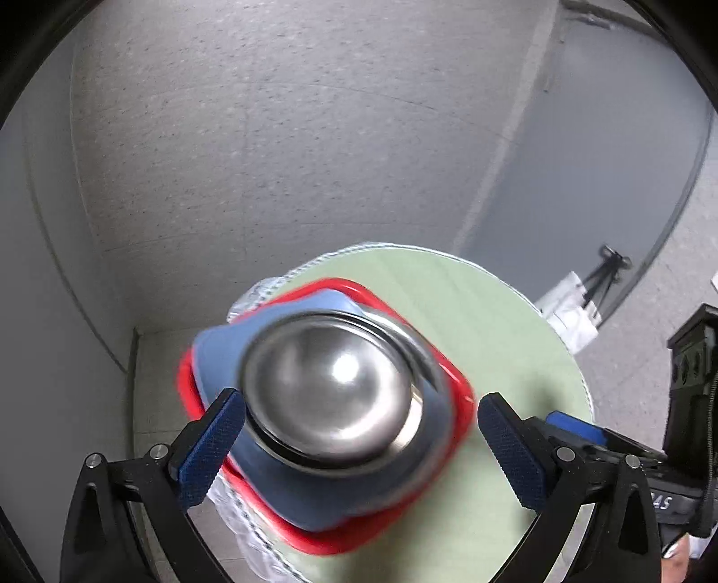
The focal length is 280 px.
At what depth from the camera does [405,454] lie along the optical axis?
19.5 cm

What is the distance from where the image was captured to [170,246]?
3.124 feet

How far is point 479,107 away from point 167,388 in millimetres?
1893

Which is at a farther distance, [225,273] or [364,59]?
[225,273]

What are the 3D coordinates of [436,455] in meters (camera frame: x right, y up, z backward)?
(0.064, -0.127, -0.203)

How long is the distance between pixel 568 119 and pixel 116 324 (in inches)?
87.90

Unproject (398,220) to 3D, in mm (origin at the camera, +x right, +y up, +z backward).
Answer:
(189, 385, -1284)

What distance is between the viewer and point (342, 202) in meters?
1.114

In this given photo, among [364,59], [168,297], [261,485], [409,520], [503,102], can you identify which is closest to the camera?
[261,485]

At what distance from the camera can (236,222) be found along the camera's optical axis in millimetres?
1002

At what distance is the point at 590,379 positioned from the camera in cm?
78.1

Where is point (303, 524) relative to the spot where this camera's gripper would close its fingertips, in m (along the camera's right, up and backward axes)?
(-0.040, -0.127, -0.025)

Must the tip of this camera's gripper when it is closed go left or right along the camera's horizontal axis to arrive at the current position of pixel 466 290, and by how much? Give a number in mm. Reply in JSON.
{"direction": "right", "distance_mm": 185}

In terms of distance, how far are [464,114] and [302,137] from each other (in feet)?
2.203

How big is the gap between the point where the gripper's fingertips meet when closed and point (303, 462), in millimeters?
102

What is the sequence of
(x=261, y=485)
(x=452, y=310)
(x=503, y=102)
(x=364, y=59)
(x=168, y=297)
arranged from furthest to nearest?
(x=168, y=297)
(x=503, y=102)
(x=364, y=59)
(x=452, y=310)
(x=261, y=485)

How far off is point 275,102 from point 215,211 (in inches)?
18.01

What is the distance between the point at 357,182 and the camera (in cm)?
105.8

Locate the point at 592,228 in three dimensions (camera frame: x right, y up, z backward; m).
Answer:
(0.917, 0.290, -0.798)

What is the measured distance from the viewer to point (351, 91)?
0.758 m

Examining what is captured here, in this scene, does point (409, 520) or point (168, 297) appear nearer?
point (409, 520)

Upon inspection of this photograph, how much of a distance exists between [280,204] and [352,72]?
56.6cm

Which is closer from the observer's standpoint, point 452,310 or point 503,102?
point 452,310

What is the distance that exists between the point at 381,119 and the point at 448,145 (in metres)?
0.337

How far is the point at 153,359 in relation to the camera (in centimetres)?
115.4

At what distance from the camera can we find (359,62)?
26.73 inches

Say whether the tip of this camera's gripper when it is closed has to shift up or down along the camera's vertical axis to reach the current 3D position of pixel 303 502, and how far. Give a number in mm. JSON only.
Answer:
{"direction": "down", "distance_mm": 112}
